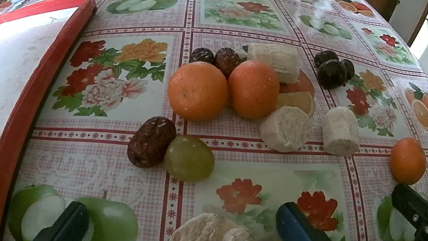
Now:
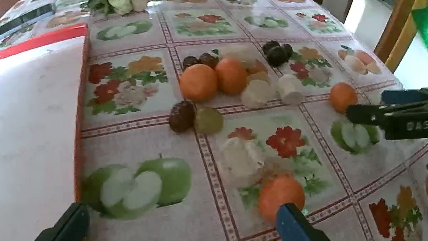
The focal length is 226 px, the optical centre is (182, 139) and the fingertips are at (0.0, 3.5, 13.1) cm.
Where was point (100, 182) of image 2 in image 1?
[26, 205]
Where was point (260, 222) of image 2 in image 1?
out of view
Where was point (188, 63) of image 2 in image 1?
[195, 57]
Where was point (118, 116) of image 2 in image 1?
[77, 118]
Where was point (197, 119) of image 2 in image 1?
[170, 153]
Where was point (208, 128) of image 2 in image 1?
[185, 172]
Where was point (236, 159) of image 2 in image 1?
out of view
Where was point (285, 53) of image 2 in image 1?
[344, 71]
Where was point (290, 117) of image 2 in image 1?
[329, 176]
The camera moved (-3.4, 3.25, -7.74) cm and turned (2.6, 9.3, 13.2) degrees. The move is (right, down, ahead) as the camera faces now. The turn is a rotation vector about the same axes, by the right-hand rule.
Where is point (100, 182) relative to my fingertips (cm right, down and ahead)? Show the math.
Same point in image 1: (26, 205)
Lens distortion: too large to triangulate
Depth: about 16.9 cm
Right of the camera: about -6.5 cm
Down from the camera: about 3.5 cm
From the fingertips = (right, down, depth) - fingertips = (-6.5, 3.5, 16.9) - (0.0, 3.5, 13.1) = (-6.5, 0.0, 3.8) cm
Between the fingers? no
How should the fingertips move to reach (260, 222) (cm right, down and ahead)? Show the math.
Same point in image 1: out of view, so can't triangulate
Depth: about 15.1 cm
Right of the camera: about 5.7 cm
Down from the camera: about 6.1 cm
From the fingertips = (right, down, depth) - fingertips = (5.7, 6.1, 15.1) - (0.0, 3.5, 13.1) = (5.7, 2.6, 2.0) cm
Between the fingers? no
